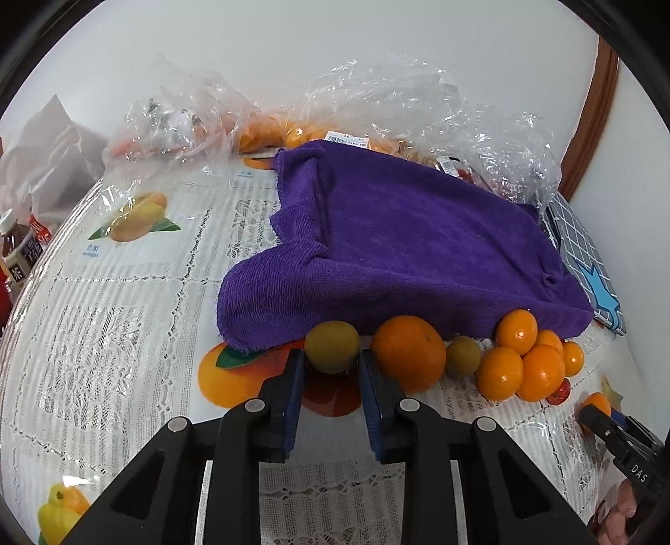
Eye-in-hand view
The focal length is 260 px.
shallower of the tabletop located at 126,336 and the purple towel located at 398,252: The tabletop
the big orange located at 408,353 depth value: 0.115 m
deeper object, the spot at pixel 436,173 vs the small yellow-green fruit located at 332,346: The spot at pixel 436,173
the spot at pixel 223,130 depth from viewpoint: 0.223 m
